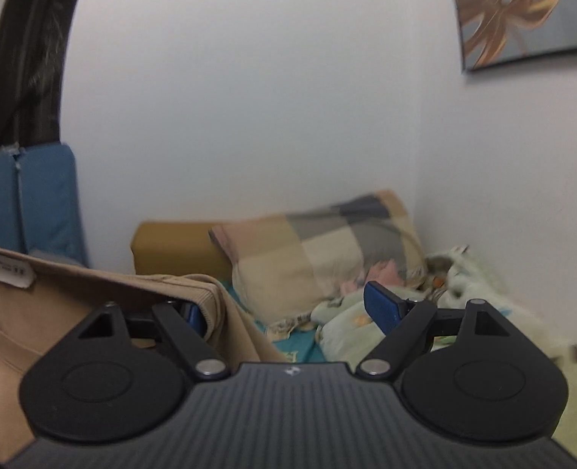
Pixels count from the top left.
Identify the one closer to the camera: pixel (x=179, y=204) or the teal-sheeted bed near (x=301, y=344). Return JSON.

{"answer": "teal-sheeted bed near (x=301, y=344)"}

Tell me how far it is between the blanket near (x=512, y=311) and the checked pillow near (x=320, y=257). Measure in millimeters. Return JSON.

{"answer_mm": 565}

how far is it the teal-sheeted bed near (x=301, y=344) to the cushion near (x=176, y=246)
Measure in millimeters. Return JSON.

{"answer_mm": 536}

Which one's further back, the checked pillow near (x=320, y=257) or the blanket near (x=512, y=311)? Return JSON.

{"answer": "checked pillow"}

